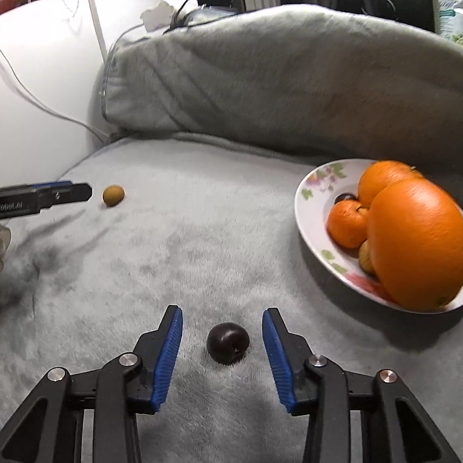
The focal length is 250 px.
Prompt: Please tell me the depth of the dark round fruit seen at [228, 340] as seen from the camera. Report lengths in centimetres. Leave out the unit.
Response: 13.0

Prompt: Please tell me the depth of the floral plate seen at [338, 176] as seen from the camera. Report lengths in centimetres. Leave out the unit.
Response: 21.3

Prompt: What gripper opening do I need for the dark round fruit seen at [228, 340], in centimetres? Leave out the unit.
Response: 2.4

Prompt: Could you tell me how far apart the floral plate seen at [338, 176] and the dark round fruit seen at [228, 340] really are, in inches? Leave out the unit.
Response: 7.3

